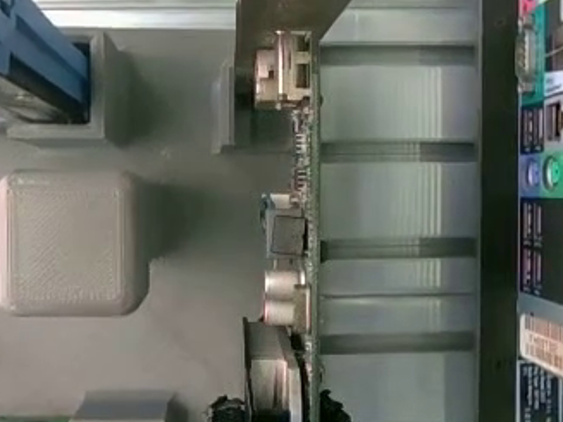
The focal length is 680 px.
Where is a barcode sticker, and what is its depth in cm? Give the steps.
Location: (546, 341)
Edges: (544, 319), (544, 367)
Size in the image = 367 - 319 = 48 px
Actual size ≈ 1.8 cm
Depth = focal length · actual size / size in the image = 680 · 1.8 / 48 = 25.5 cm
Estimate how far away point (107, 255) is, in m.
0.13
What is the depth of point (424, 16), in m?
0.28
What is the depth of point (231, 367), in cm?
27.9
